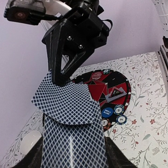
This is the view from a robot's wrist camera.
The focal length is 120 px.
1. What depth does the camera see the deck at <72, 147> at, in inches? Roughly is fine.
approx. 3 inches
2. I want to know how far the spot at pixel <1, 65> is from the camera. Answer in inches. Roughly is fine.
approx. 21 inches
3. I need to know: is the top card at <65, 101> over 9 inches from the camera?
no
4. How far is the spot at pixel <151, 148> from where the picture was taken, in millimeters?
approx. 266 millimeters
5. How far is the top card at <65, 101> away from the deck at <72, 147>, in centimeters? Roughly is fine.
approx. 5 centimeters
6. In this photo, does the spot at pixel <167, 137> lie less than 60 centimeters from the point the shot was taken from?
yes
